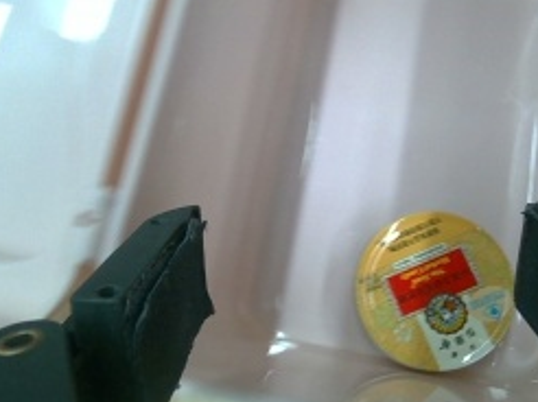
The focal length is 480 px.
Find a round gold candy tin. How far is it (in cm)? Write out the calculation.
Location: (436, 311)
Edges: (435, 213), (435, 370)
Size in pixels = 370 - 213 = 157 px
Real size ~ 7.2 cm
Depth = focal length * real size / size in pixels = 480 * 7.2 / 157 = 22.0 cm
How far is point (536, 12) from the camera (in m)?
0.259
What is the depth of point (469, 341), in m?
0.215
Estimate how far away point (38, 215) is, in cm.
15.9
